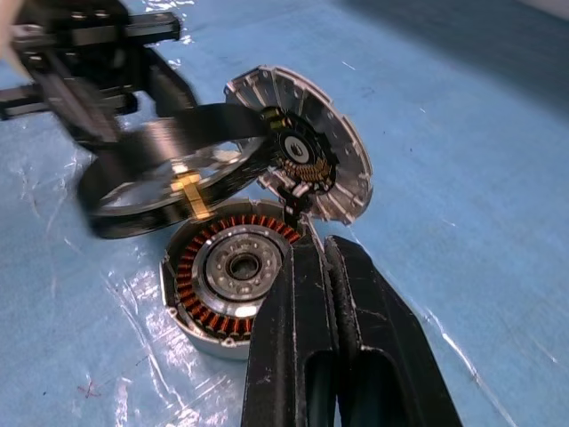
Range to pixel <332, 286>?
~3 inches
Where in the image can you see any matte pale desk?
not in the image
dist pixel <223, 367> to the motor housing at <232, 277>?
~2 inches
